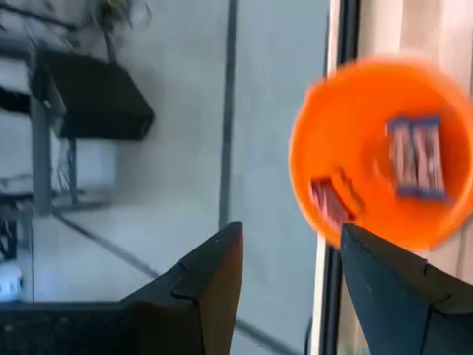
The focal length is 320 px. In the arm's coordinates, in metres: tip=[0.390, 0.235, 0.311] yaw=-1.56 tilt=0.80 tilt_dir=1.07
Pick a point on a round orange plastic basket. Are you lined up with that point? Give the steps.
Round orange plastic basket: at (377, 89)
Where the gripper would land if lowered straight down: (468, 201)
Offset right in the image ≈ -0.058 m
Offset up in the image ≈ 0.110 m
Image right, in the arm's axes = (cos(yaw), sin(yaw)) = (cos(-1.56), sin(-1.56)) = (0.011, -1.000)
Image up, in the arm's axes = (-sin(yaw), cos(yaw)) = (1.000, 0.011)
Move = offset right · image right + offset up · image up = -0.058 · (0.011, -1.000) + 0.110 · (1.000, 0.011) = (0.109, 0.059) m
New position = tip + move = (0.390, 0.235) + (0.109, 0.059) = (0.499, 0.294) m
Distance to move = √(0.109² + 0.059²) = 0.124 m
Lined up (within 0.02 m)? 0.124 ≥ 0.02, so no
